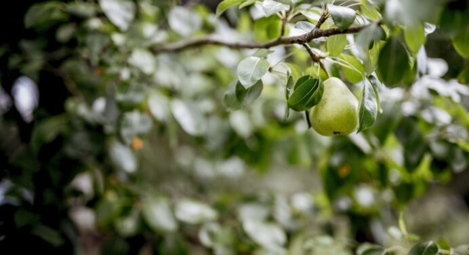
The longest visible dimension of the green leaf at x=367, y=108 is 5.8cm.
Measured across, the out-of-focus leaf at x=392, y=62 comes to 3.5cm.
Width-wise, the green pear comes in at 5.8cm.
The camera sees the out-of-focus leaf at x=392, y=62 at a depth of 51.2cm.
